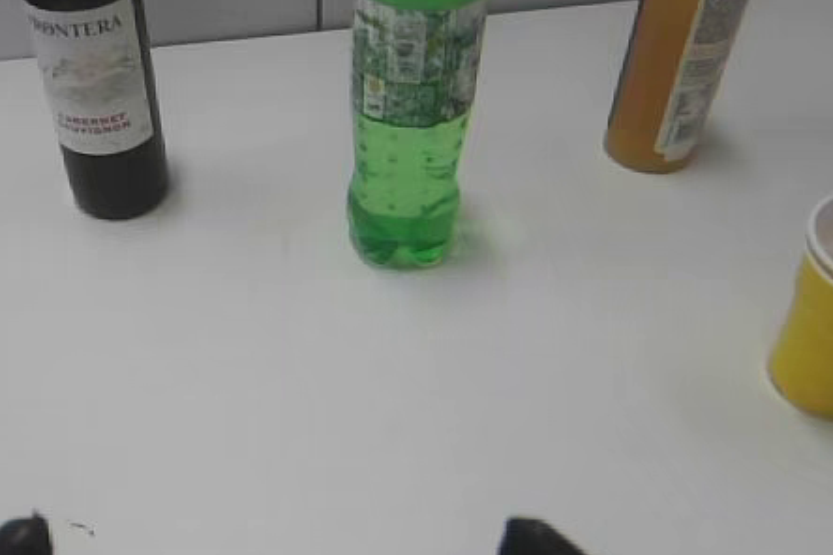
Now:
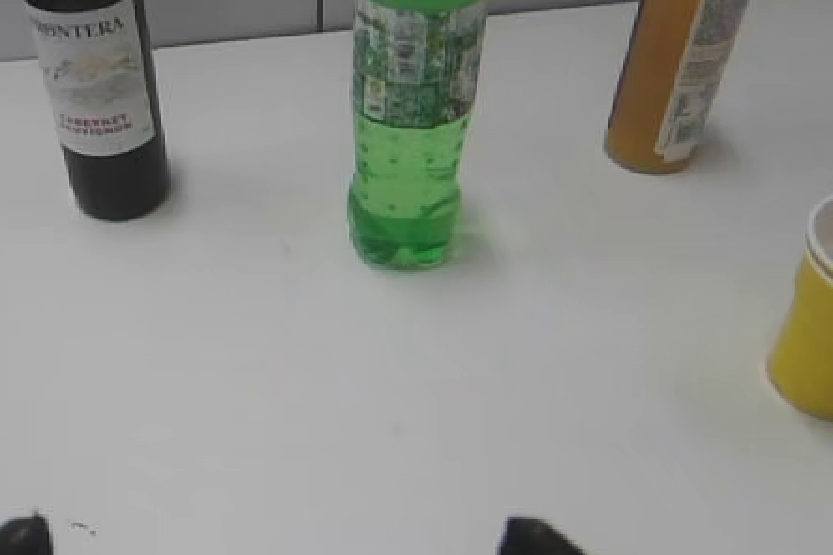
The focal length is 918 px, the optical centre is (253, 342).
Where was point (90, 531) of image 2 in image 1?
[89, 532]
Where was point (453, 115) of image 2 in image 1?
[452, 114]
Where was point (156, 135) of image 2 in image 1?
[155, 134]
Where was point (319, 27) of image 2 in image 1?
[318, 25]
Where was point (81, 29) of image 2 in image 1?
[80, 27]
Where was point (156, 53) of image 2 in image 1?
[155, 51]
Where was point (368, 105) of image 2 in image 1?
[367, 104]
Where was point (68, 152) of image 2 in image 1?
[67, 151]
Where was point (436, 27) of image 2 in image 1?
[435, 25]
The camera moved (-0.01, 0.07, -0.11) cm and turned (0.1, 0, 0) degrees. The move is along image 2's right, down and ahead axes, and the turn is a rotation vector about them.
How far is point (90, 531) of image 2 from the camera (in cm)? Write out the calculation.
Match in image 1: (89, 532)
Lens distortion: small
Without the rotation = (89, 532) rotated by (-0.1, 0, 0) degrees = (89, 534)
Disparity in y = 534 - 531 = 3 px, too small to triangulate
Depth by eye ≈ 38.0 cm
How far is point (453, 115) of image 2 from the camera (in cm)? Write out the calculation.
Match in image 1: (452, 114)
Lens distortion: small
Without the rotation = (452, 114) rotated by (-0.1, 0, 0) degrees = (452, 116)
Disparity in x = 452 - 453 = -1 px, too small to triangulate
Depth by eye ≈ 41.4 cm
